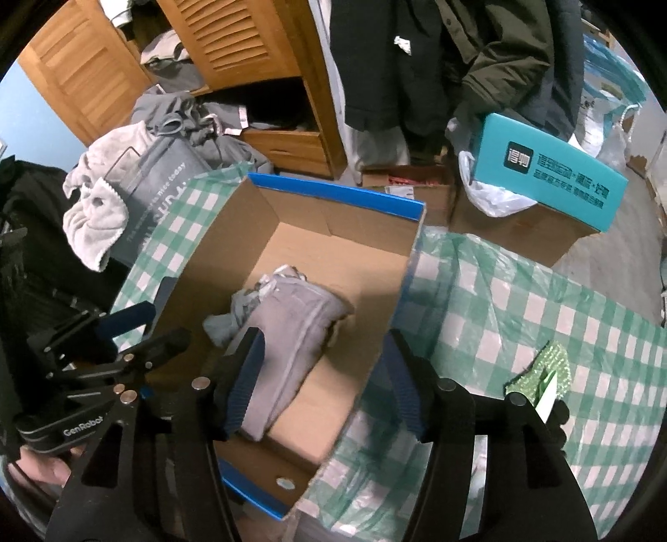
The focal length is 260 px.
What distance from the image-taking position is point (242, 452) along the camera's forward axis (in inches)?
8.46

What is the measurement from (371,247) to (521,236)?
418 mm

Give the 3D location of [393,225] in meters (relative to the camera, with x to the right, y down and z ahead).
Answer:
(0.076, -0.047, 0.267)

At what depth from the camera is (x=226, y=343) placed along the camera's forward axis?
0.968 ft

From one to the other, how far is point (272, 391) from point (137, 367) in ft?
0.570

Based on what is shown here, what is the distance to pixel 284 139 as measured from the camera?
787 mm

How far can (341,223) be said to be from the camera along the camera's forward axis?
31.6 cm

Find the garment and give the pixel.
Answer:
(292, 329)

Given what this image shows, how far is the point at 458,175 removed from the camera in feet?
1.941

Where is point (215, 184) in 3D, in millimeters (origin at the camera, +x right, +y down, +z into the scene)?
(-223, -176, 480)

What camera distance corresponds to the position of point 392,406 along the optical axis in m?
0.239

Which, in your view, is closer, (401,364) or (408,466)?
(401,364)

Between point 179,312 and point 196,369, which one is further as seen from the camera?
point 196,369

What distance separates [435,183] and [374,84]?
1.092ft

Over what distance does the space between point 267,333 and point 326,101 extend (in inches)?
26.00

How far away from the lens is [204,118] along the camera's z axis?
29.23 inches

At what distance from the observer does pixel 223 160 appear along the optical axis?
78.8cm

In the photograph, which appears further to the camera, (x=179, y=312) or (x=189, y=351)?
(x=189, y=351)
